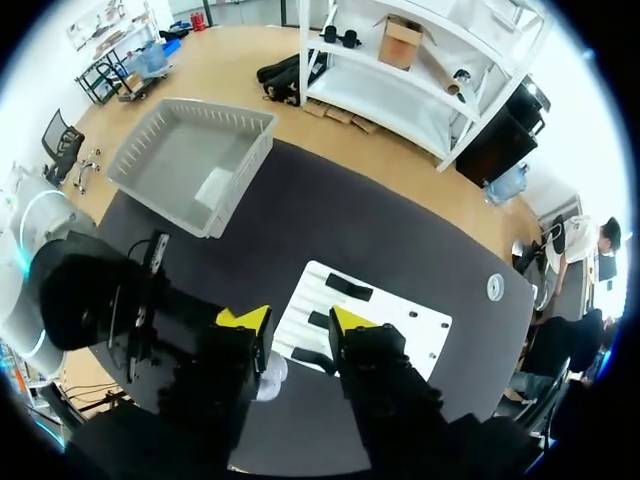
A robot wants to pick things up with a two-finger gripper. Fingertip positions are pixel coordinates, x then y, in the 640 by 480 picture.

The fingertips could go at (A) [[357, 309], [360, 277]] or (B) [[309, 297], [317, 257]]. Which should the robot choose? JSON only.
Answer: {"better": "A", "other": "misses"}

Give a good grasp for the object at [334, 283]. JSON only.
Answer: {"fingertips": [[340, 300], [351, 275]]}

